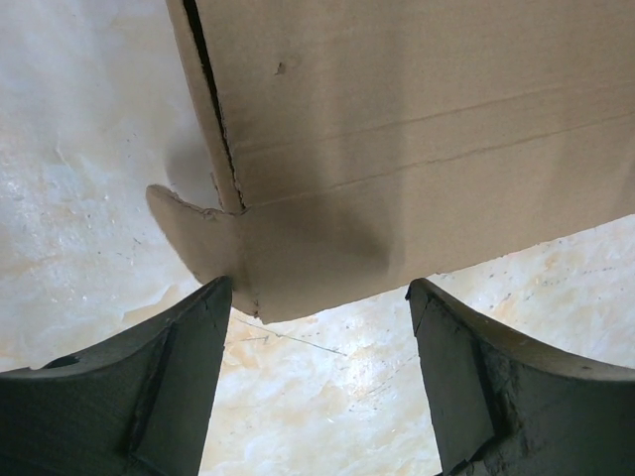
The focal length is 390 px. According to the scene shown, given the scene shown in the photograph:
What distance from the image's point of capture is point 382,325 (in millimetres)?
251

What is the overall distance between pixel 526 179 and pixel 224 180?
0.394 ft

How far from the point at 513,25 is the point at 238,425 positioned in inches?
9.93

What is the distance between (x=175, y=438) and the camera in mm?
94

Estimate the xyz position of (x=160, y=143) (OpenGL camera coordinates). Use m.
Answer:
(-0.069, 0.040, -0.163)

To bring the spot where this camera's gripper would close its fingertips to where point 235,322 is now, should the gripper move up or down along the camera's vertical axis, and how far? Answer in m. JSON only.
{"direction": "down", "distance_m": 0.027}

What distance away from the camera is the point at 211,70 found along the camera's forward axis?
10.2cm

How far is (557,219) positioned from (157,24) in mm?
187

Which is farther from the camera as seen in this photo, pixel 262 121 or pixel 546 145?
pixel 546 145

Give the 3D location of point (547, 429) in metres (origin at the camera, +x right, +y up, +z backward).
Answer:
(0.035, -0.030, -0.060)

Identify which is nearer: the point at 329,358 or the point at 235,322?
the point at 235,322

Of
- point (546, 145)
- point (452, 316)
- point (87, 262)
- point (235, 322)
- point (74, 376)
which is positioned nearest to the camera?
point (74, 376)

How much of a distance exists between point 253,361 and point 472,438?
160 mm

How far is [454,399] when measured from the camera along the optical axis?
0.332 ft

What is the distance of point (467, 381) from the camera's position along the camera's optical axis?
0.092m

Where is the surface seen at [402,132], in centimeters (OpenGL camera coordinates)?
(2.7, 3.5, -12.9)

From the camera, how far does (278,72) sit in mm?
107

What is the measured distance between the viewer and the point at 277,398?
24.6cm

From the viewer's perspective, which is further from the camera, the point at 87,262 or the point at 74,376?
the point at 87,262

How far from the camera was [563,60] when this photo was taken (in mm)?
136

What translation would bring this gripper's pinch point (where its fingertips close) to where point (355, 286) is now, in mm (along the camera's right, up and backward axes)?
(12, 0, -5)

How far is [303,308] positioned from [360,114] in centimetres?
7.6

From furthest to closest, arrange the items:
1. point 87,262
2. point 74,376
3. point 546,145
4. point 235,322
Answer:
point 235,322 → point 87,262 → point 546,145 → point 74,376

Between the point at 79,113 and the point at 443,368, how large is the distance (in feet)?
0.524

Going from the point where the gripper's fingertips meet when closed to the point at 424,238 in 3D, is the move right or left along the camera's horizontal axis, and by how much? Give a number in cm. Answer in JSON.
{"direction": "right", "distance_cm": 4.0}

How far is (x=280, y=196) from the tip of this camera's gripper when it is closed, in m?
0.043

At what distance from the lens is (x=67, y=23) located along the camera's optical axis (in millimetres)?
137
